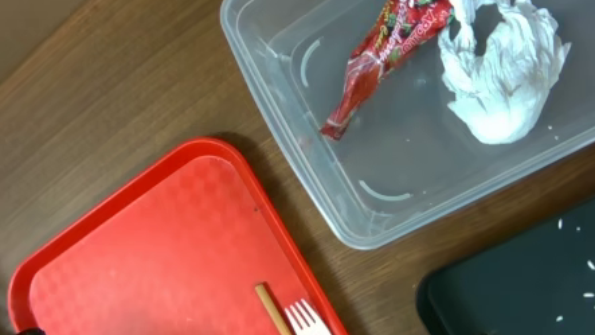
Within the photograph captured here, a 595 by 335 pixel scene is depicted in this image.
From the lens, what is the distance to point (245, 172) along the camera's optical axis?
14.49 inches

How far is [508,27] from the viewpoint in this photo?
1.032ft

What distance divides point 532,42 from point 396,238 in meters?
0.162

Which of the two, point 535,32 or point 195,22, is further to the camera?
point 195,22

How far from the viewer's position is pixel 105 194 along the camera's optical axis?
1.365 feet

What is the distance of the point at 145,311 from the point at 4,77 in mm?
305

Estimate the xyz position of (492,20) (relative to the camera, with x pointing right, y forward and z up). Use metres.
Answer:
(0.139, 0.332, 0.105)

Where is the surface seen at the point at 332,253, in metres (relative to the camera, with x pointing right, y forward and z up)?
(0.028, 0.357, -0.070)

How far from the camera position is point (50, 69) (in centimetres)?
44.6

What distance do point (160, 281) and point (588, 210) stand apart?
1.129ft

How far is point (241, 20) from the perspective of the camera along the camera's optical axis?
28.7 centimetres

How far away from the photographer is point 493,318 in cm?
32.2

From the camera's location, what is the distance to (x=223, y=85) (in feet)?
1.292

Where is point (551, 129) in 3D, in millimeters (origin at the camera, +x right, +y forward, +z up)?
(177, 323, 26)

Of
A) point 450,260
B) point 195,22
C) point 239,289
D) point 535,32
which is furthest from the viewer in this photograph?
point 195,22

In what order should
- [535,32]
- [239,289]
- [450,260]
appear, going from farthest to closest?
[239,289] > [450,260] > [535,32]

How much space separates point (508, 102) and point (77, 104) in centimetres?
38.9

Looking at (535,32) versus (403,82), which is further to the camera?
(403,82)

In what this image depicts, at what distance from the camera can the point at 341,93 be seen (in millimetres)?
363

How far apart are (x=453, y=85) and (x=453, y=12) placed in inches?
2.16

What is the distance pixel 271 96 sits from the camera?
0.894 ft

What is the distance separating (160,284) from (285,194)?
0.146 meters

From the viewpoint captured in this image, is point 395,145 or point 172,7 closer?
point 395,145
